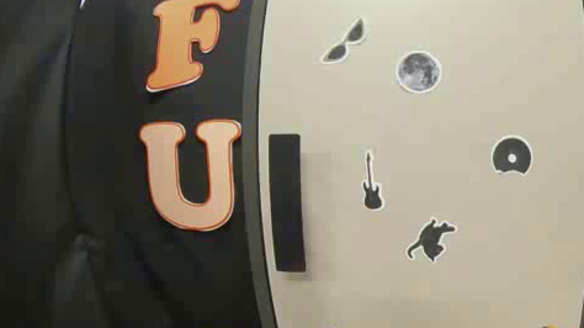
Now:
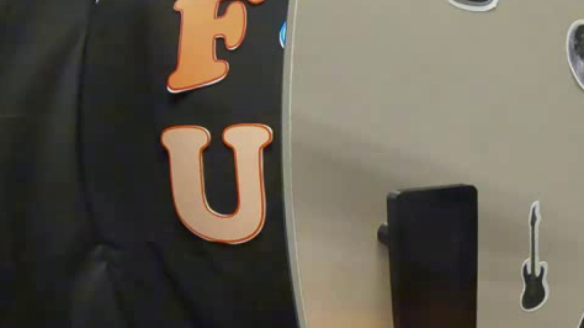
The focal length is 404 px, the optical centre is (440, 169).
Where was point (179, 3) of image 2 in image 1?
[158, 8]
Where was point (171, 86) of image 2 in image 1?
[150, 86]
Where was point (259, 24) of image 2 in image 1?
[230, 29]
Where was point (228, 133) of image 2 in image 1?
[201, 128]
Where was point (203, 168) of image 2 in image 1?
[178, 161]
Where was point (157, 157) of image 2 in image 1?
[135, 151]
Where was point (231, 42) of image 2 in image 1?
[205, 46]
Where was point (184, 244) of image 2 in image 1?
[158, 232]
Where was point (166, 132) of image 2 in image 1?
[145, 128]
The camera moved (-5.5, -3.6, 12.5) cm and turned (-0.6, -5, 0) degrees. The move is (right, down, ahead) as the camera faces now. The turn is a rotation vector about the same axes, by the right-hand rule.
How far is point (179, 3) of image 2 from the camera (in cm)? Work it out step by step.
Same point in image 1: (158, 8)
Lens distortion: too large to triangulate
Estimated depth ~ 75.4 cm
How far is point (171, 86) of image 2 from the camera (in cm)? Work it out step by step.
Same point in image 1: (150, 86)
Lens distortion: too large to triangulate
Estimated depth ~ 77.1 cm
